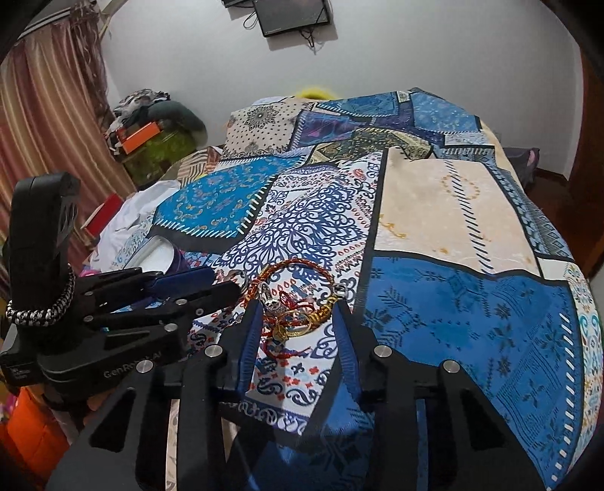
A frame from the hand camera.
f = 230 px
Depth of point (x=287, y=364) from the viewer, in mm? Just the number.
114
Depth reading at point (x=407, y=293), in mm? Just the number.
131
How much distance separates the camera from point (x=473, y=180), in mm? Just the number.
230
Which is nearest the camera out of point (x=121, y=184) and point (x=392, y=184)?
point (x=392, y=184)
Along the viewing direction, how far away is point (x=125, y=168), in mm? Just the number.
1400
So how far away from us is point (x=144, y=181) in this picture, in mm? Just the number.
1475
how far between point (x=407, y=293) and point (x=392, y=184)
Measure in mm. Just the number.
142
